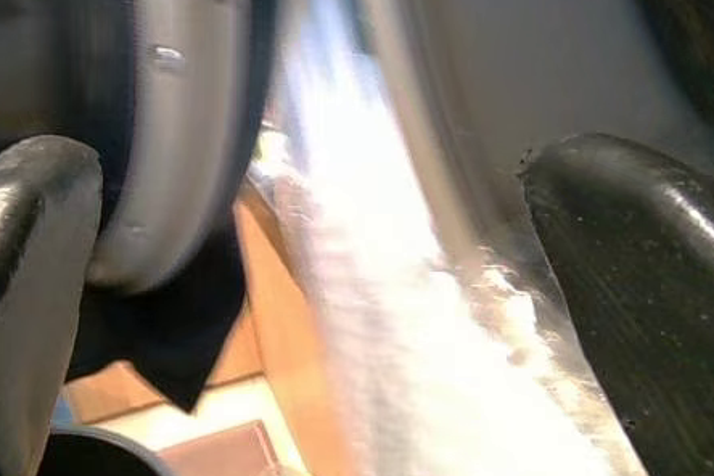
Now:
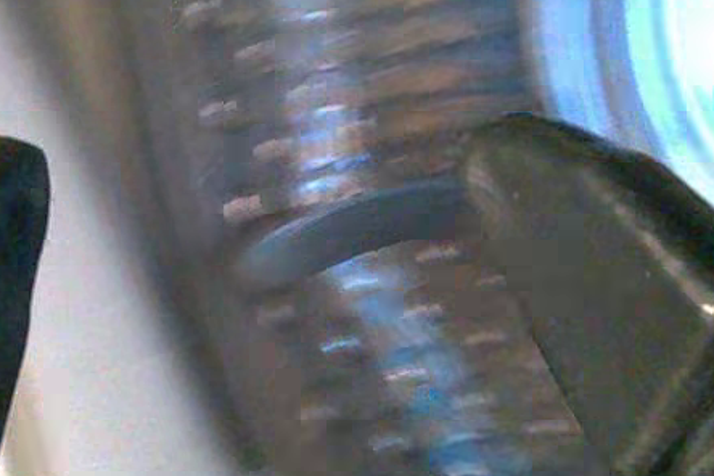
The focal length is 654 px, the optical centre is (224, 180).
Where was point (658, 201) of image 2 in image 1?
on the gripper
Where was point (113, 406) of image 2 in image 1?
out of view
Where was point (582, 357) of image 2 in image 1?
on the gripper
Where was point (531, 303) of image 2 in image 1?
on the gripper
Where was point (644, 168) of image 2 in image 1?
on the gripper
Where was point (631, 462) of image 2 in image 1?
on the gripper
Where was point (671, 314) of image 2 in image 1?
on the gripper
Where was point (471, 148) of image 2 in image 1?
on the gripper
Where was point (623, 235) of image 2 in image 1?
on the gripper
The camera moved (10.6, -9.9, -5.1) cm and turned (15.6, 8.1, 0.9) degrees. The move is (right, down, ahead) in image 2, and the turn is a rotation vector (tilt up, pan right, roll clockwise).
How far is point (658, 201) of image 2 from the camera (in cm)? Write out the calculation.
Same point in image 1: it moves with the camera, so can't triangulate
Depth ≈ 6.7 cm
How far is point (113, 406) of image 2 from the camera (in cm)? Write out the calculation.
Same point in image 1: out of view, so can't triangulate
Depth ≈ 25.1 cm
